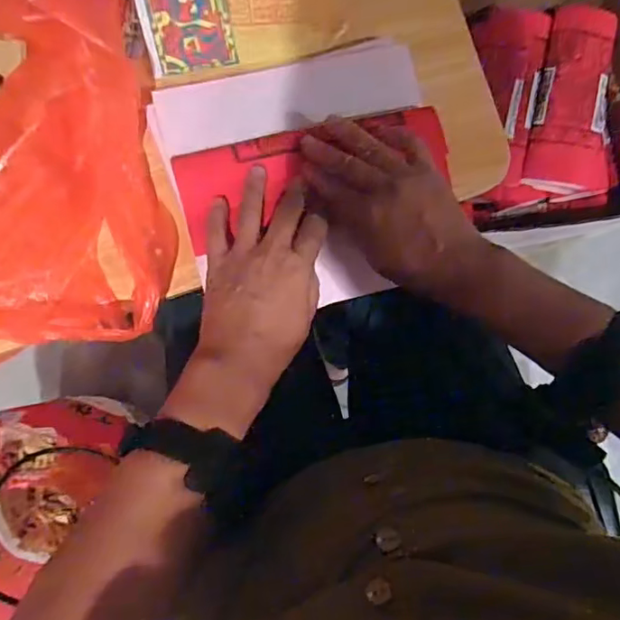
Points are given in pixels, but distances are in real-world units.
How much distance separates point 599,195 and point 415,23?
0.359 meters

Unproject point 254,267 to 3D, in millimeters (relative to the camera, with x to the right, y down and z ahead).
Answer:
(-39, -29, 386)

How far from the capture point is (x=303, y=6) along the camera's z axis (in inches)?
18.89

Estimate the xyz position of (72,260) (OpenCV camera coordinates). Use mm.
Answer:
(-185, -38, 436)

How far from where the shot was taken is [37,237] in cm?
41.4

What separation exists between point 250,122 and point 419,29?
0.581 feet

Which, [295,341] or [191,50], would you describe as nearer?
[295,341]

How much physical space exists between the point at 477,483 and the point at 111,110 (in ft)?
1.163

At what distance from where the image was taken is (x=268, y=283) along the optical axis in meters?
0.381

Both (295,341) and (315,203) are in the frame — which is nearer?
(295,341)

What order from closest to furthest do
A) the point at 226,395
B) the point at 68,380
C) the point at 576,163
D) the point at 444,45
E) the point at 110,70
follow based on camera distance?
the point at 226,395, the point at 110,70, the point at 444,45, the point at 576,163, the point at 68,380

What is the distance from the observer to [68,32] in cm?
36.4

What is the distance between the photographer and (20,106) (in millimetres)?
373

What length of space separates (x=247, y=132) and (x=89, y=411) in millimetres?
405

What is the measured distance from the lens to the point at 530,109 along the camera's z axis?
683 millimetres

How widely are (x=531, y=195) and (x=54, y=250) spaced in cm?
55.7

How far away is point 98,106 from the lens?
393 millimetres

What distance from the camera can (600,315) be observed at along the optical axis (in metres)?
0.357

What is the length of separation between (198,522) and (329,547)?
0.081 m

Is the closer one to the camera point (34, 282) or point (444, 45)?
point (34, 282)

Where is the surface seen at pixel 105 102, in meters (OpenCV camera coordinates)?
(-0.142, -0.144, 0.394)

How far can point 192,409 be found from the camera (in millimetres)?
331

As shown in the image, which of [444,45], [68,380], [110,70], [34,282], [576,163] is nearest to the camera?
[110,70]
